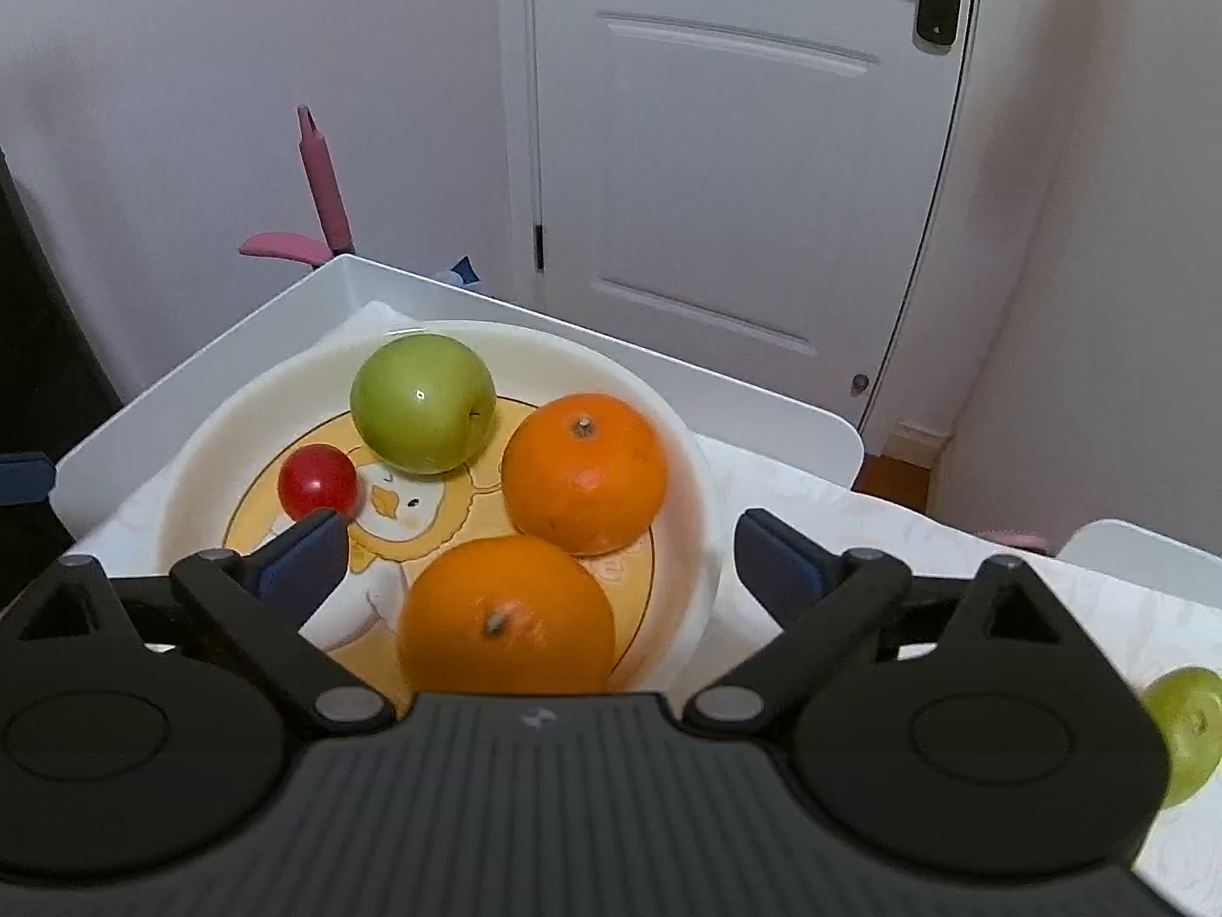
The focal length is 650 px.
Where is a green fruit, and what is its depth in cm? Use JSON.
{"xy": [424, 391], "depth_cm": 22.8}
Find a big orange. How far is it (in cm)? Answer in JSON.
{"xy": [583, 466], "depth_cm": 20.6}
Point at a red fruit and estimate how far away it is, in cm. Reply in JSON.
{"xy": [318, 474], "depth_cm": 22.3}
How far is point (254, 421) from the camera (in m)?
0.250
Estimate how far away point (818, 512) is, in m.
0.235
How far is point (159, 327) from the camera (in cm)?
71.7
